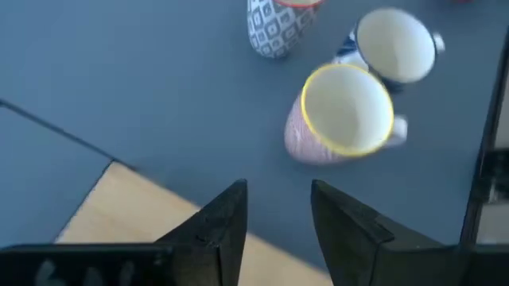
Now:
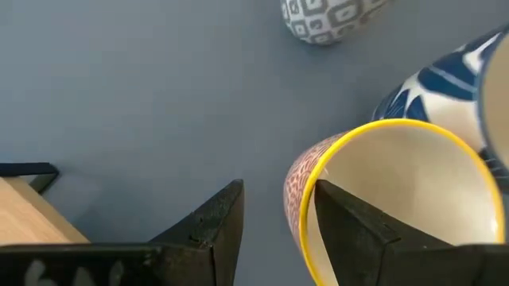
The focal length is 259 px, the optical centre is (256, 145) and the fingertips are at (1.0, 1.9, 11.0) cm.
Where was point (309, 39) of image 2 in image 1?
[273, 54]
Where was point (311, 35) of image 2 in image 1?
[273, 51]
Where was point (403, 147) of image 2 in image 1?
[339, 85]
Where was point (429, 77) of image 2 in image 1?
[341, 50]
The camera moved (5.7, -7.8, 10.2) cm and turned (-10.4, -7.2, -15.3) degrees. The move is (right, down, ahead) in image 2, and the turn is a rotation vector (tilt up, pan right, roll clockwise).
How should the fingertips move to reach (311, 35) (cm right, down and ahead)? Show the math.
In image 1: (273, 51)
Lens distortion: small
Corrected for the turn = (273, 51) rotated by (10.4, 7.2, 15.3) degrees = (343, 4)
Disparity in x = 343 - 311 = 32 px
Pixels from centre = 343 - 256 = 87 px
Depth = (focal length * move right - pixels from centre * move ahead) / disparity = (259 * 5.7 - 87 * 10.2) / 32 = (1476.3 - 887.4) / 32 = 588.9 / 32 = 18.4 cm
Right of the camera = (x - centre x) * depth / focal length = (311 - 256) * 18.4 / 259 = 3.9 cm
Down from the camera = (y - centre y) * depth / focal length = (35 - 145) * 18.4 / 259 = -7.8 cm
From the fingertips = (right, down, depth) - fingertips = (3.9, -7.8, 18.4) - (1.0, 1.9, 11.0) = (2.9, -9.7, 7.4) cm
Would the fingertips close on that exact spot? no
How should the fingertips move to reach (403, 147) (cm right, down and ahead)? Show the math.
In image 1: (339, 85)
Lens distortion: small
Corrected for the turn = (339, 85) rotated by (10.4, 7.2, 15.3) degrees = (403, 60)
Disparity in y = 60 - 147 = -87 px
Pixels from centre = 60 - 145 = -85 px
Depth = (focal length * move down - pixels from centre * move ahead) / disparity = (259 * (-7.8) - (-85) * 10.2) / (-87) = (-2020.2 - (-867)) / (-87) = -1153.2 / (-87) = 13.3 cm
Right of the camera = (x - centre x) * depth / focal length = (403 - 256) * 13.3 / 259 = 7.5 cm
Down from the camera = (y - centre y) * depth / focal length = (147 - 145) * 13.3 / 259 = 0.1 cm
From the fingertips = (right, down, depth) - fingertips = (7.5, 0.1, 13.3) - (1.0, 1.9, 11.0) = (6.5, -1.8, 2.3) cm
Would the fingertips close on that exact spot? no
